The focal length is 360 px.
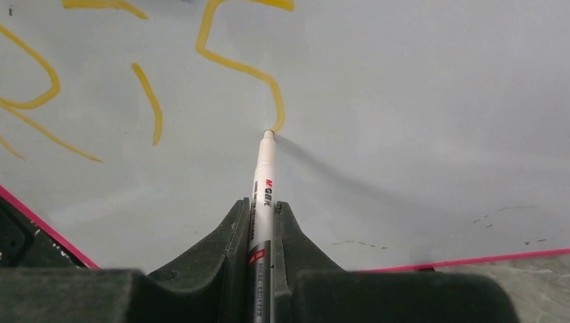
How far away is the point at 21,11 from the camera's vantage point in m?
0.135

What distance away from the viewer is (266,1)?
136mm

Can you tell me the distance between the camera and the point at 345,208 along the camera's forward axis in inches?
9.14

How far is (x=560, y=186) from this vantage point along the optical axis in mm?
223

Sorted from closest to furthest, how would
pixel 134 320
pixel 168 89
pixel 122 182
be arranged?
pixel 134 320 < pixel 168 89 < pixel 122 182

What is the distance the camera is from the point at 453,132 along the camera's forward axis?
18.8 centimetres

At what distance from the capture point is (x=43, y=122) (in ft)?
0.572

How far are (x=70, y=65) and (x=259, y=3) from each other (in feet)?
0.286

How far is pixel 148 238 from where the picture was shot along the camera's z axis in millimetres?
249

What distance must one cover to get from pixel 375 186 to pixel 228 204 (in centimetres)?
9.2

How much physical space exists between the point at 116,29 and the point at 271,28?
6.3 centimetres

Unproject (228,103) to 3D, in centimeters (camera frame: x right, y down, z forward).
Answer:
(-2.7, -2.7, 17.0)

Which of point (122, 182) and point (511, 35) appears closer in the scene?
point (511, 35)

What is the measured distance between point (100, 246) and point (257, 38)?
19.8cm

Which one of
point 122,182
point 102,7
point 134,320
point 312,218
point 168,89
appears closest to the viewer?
point 134,320

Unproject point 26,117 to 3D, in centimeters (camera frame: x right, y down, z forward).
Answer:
(-12.8, -2.2, 17.2)

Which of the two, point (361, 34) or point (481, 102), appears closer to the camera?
point (361, 34)

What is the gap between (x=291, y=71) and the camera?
0.158 meters

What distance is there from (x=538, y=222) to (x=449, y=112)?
5.59 inches

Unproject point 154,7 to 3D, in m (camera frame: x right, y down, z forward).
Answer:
(-0.050, -0.059, 0.136)

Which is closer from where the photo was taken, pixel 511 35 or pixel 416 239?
pixel 511 35

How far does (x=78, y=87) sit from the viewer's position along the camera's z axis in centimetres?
16.0

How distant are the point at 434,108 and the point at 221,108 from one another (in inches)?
4.10
